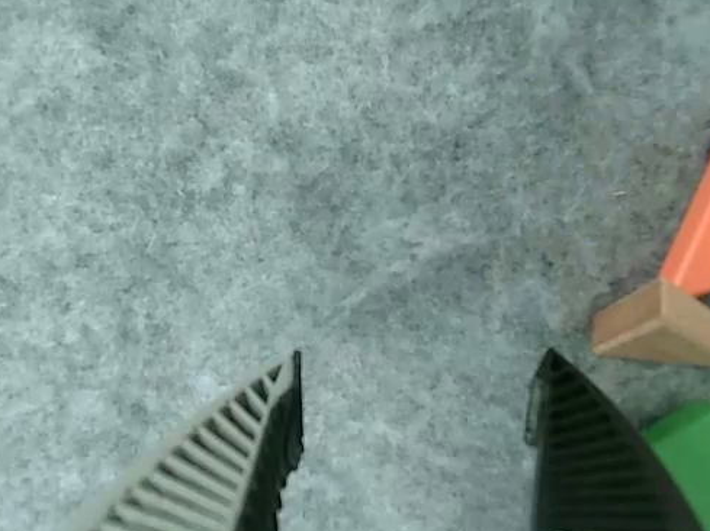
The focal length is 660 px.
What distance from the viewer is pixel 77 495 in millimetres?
146

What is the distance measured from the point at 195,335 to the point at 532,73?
9.0 centimetres

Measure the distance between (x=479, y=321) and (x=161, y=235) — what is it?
0.230 feet

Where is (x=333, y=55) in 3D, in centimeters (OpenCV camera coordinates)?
(-0.5, -4.4, 13.8)

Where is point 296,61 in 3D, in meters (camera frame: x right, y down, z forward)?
(-0.012, -0.043, 0.138)

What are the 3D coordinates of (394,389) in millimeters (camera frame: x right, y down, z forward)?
(8, 27, 142)

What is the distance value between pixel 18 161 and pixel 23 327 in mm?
35

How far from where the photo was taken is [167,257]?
14.0 cm

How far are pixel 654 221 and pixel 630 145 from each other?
0.055ft

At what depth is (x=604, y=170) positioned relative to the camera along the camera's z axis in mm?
139

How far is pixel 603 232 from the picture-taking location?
14.0cm

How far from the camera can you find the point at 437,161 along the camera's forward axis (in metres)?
0.139

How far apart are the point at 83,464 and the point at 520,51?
5.08 inches

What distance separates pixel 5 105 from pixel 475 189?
10.0 cm

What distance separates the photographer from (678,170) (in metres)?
0.139

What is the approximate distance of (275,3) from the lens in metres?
0.138

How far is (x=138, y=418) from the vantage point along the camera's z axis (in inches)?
5.65

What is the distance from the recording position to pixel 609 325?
0.439 feet
